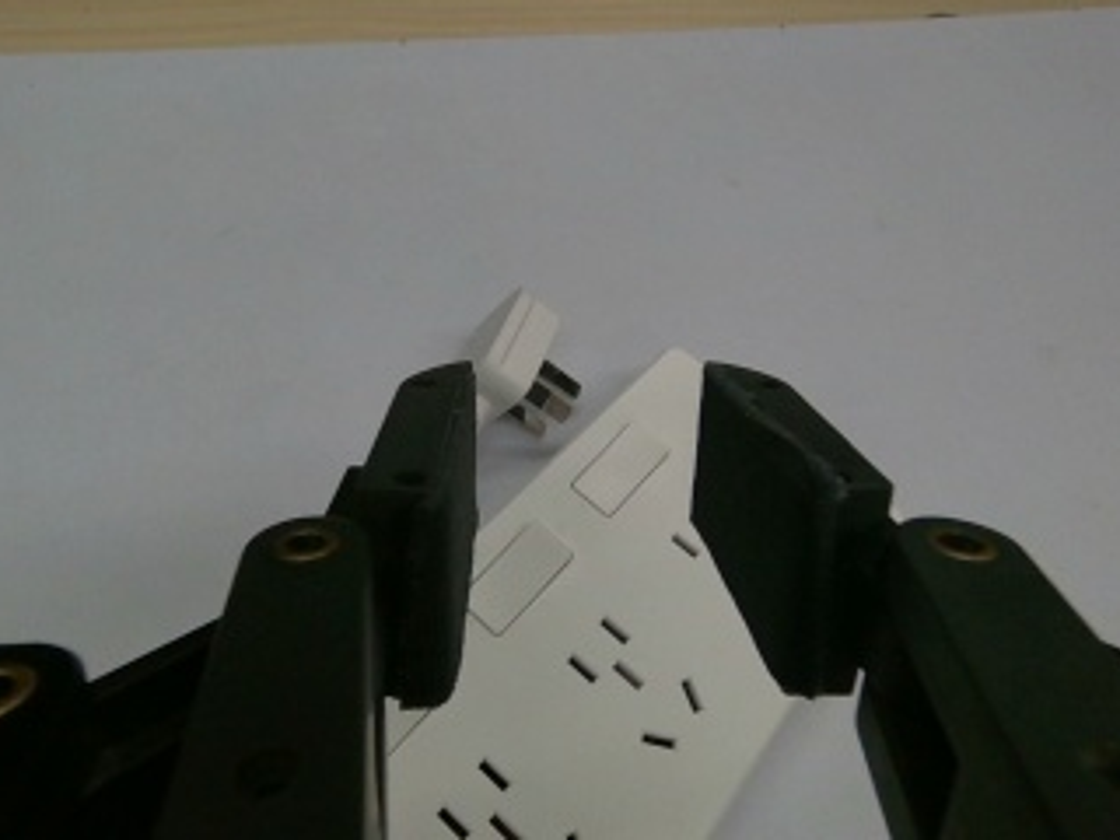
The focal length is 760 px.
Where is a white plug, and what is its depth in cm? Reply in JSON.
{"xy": [526, 390], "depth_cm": 21.3}
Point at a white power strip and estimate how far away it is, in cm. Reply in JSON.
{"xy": [593, 740], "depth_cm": 17.0}
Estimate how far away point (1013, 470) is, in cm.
25.8
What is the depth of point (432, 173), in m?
0.30
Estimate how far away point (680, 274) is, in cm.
28.5
